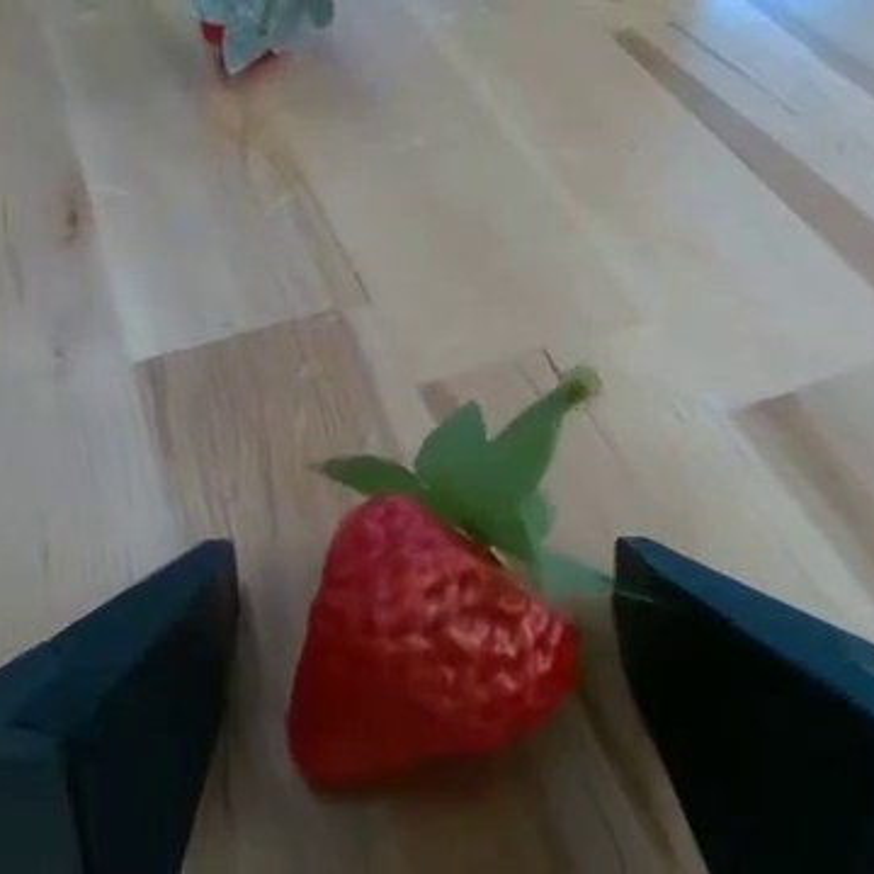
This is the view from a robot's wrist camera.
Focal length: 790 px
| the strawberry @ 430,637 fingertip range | 2.8 cm |
